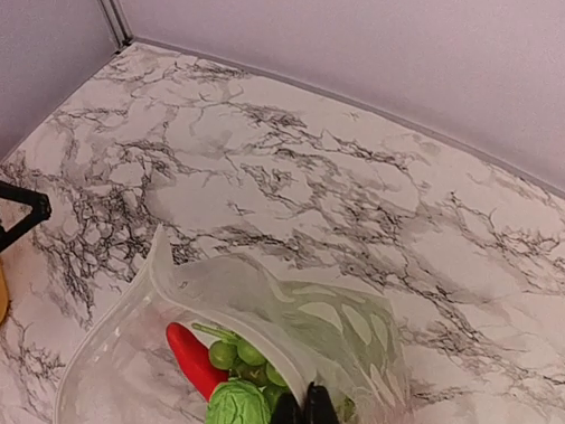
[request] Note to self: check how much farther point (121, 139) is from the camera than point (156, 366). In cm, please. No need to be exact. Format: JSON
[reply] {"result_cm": 22}
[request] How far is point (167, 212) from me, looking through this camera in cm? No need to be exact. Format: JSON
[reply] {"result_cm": 45}
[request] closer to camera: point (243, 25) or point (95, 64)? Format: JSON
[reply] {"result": "point (243, 25)"}
